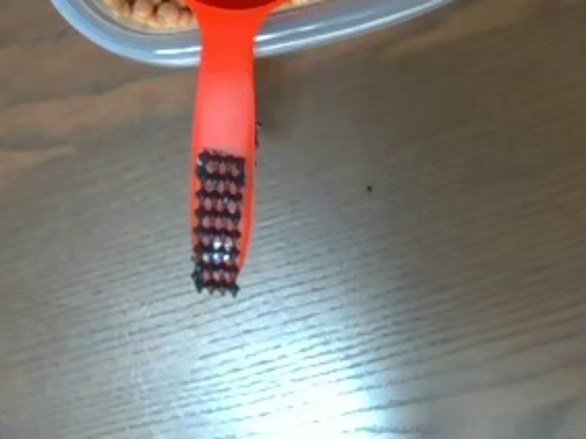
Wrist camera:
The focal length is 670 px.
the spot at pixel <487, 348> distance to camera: 31.6cm.
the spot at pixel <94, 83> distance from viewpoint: 28.7cm.
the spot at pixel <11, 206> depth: 30.2cm.
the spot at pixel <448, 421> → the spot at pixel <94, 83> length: 22.7cm.
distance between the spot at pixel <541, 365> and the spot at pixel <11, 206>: 25.5cm.
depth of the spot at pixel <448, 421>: 32.6cm.
